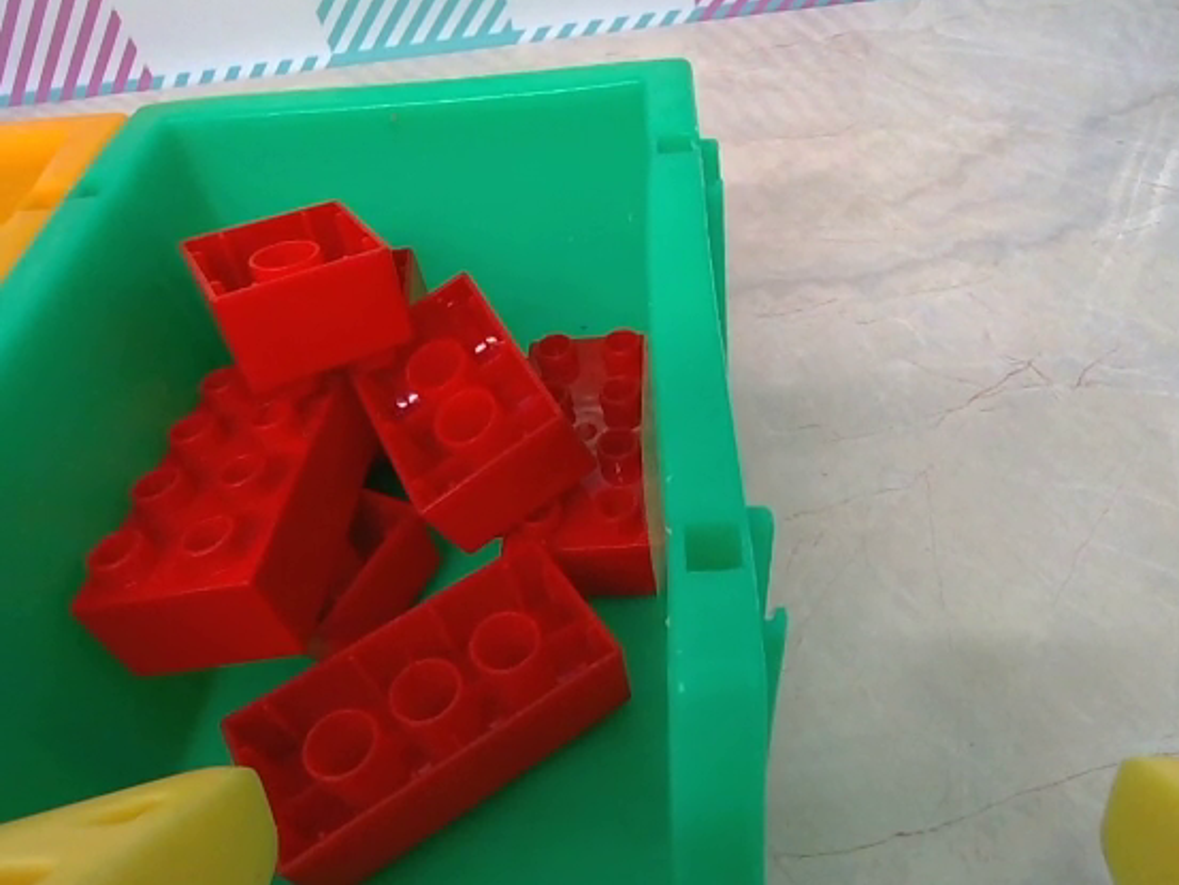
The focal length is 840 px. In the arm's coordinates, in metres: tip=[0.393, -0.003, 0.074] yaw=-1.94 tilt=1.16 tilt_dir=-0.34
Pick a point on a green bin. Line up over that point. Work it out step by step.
Green bin: pixel (715, 619)
Spot straight below the gripper: (685, 807)
Offset right in the picture ≈ 0.004 m
Offset up in the picture ≈ 0.015 m
Picture right, in the arm's axes = (cos(yaw), sin(yaw)) = (cos(-1.94), sin(-1.94)) = (-0.361, -0.933)
Picture up, in the arm's axes = (-sin(yaw), cos(yaw)) = (0.933, -0.361)
Move = offset right * picture right + offset up * picture up = 0.004 * (-0.361, -0.933) + 0.015 * (0.933, -0.361) = (0.013, -0.009) m
New position = tip + move = (0.393, -0.003) + (0.013, -0.009) = (0.406, -0.012) m
Distance to move = sqrt(0.013^2 + (-0.009)^2) = 0.016 m
Already lined up (within 0.02 m)? 0.016 < 0.02, so yes
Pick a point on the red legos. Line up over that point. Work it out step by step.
Red legos: pixel (429, 433)
Spot straight below the gripper: (685, 807)
Offset right in the picture ≈ -0.050 m
Offset up in the picture ≈ 0.078 m
Picture right, in the arm's axes = (cos(yaw), sin(yaw)) = (cos(-1.94), sin(-1.94)) = (-0.361, -0.933)
Picture up, in the arm's axes = (-sin(yaw), cos(yaw)) = (0.933, -0.361)
Move = offset right * picture right + offset up * picture up = -0.050 * (-0.361, -0.933) + 0.078 * (0.933, -0.361) = (0.091, 0.018) m
New position = tip + move = (0.393, -0.003) + (0.091, 0.018) = (0.484, 0.015) m
Distance to move = sqrt(0.091^2 + 0.018^2) = 0.093 m
Already lined up (within 0.02 m)? 0.093 >= 0.02, so no
